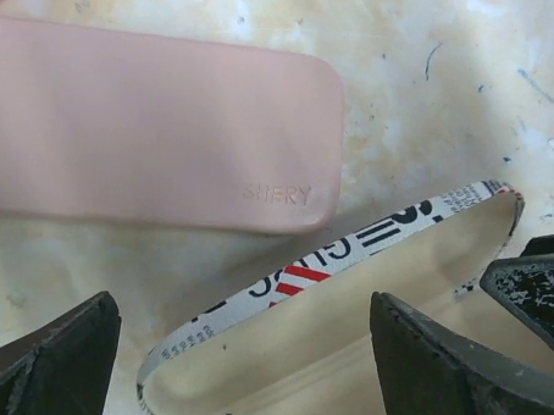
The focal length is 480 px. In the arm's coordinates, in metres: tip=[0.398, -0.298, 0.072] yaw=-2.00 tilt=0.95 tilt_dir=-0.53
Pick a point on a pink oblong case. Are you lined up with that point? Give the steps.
Pink oblong case: at (11, 116)
Going straight down, the gripper lands at: (242, 305)
Error right in the image ≈ -0.078 m
Error up in the image ≈ 0.064 m
Image right, in the arm's axes = (cos(yaw), sin(yaw)) = (cos(-2.00), sin(-2.00)) = (-0.416, -0.909)
Image up, in the arm's axes = (-sin(yaw), cos(yaw)) = (0.909, -0.416)
Move = error right * image right + error up * image up = -0.078 * (-0.416, -0.909) + 0.064 * (0.909, -0.416) = (0.091, 0.044) m
Goal = tip + move = (0.398, -0.298) + (0.091, 0.044) = (0.489, -0.254) m
Distance to move = sqrt(0.091^2 + 0.044^2) = 0.101 m
Lined up (within 0.02 m)? 0.101 >= 0.02, so no
